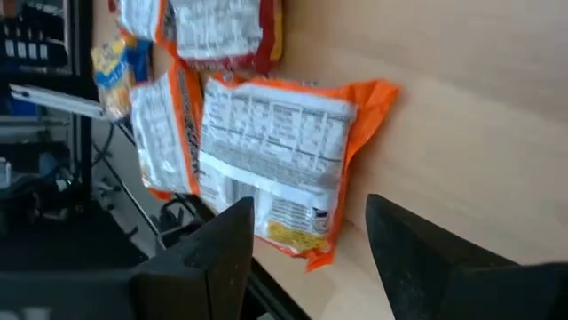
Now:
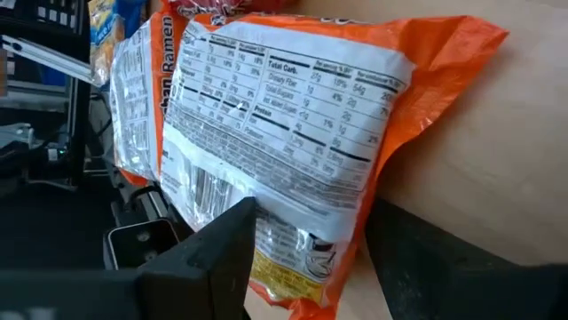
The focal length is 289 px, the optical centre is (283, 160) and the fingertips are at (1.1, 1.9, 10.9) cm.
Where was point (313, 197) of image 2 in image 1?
[313, 186]
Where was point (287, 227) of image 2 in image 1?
[298, 206]
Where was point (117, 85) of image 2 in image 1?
[143, 123]
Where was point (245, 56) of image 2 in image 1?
[256, 105]
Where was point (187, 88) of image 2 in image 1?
[218, 127]
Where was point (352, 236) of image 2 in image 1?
[337, 205]
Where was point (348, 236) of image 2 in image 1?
[335, 205]
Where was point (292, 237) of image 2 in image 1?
[302, 212]
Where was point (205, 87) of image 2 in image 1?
[231, 126]
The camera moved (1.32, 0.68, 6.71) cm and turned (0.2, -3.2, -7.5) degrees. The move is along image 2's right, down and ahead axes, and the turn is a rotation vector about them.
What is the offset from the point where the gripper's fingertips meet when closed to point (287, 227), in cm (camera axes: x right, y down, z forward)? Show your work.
In image 1: (298, 206)
Lens distortion: small
With the camera's turn undone = (298, 206) rotated by (-0.2, 3.2, 7.5) degrees = (308, 210)
Disparity in x = 308 - 287 = 21 px
Pixels from centre = 308 - 283 = 25 px
Depth = (focal length × move right - pixels from centre × move ahead) / disparity = (289 × 1.32 - 25 × 6.71) / 21 = (381.48 - 167.75) / 21 = 213.73 / 21 = 10.2 cm
Right of the camera = (x - centre x) × depth / focal length = (287 - 283) × 10.2 / 289 = 0.1 cm
Down from the camera = (y - centre y) × depth / focal length = (227 - 160) × 10.2 / 289 = 2.4 cm
Offset = (right, down, depth) - fingertips = (0.1, 2.4, 10.2) - (1.1, 1.9, 10.9) = (-1.0, 0.5, -0.7) cm
Between the fingers? yes
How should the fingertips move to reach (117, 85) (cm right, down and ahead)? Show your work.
In image 1: (143, 123)
Lens distortion: small
With the camera's turn undone = (143, 123) rotated by (-0.2, 3.2, 7.5) degrees = (168, 108)
Disparity in x = 168 - 117 = 51 px
Pixels from centre = 168 - 283 = -115 px
Depth = (focal length × move right - pixels from centre × move ahead) / disparity = (289 × 1.32 - (-115) × 6.71) / 51 = (381.48 - (-771.65)) / 51 = 1153.13 / 51 = 22.6 cm
Right of the camera ≈ -13.2 cm
Down from the camera ≈ -5.9 cm
Offset = (right, down, depth) - fingertips = (-13.2, -5.9, 22.6) - (1.1, 1.9, 10.9) = (-14.3, -7.8, 11.7) cm
Between the fingers? no
